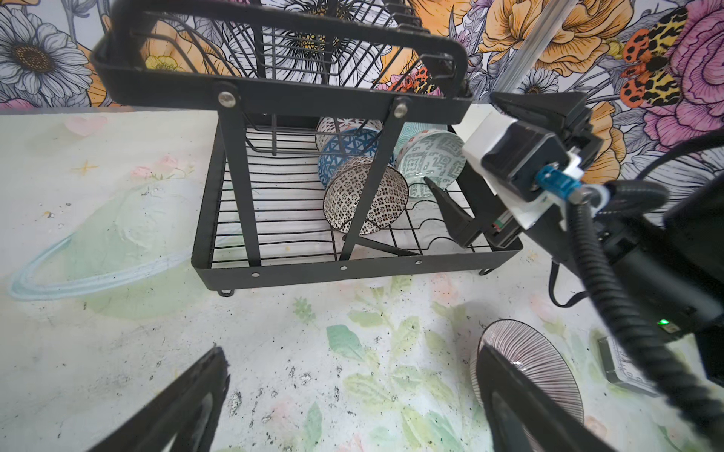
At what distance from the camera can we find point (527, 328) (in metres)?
0.294

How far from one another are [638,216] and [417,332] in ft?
0.773

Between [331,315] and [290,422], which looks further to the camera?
[331,315]

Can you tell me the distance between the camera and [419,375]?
0.299 metres

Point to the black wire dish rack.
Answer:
[353, 269]

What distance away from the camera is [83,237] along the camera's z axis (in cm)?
30.8

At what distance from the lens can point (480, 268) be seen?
37.1cm

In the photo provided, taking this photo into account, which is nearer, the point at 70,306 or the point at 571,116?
the point at 571,116

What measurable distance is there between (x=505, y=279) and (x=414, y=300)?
164 millimetres

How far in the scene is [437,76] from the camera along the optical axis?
151 mm

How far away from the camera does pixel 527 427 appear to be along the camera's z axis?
2.82 inches

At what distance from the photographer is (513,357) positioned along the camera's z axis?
1.001ft

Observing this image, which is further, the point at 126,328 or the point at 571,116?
the point at 126,328

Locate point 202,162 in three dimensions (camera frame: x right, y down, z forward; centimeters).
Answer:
(-24.2, -8.3, 40.9)

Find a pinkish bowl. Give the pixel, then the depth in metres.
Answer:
(540, 372), 0.293 metres

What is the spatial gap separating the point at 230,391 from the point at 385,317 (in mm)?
186

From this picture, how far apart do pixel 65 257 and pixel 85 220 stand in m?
0.049

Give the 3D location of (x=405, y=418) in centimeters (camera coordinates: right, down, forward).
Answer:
(5.6, 20.2, 27.3)

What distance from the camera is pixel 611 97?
55.7 cm
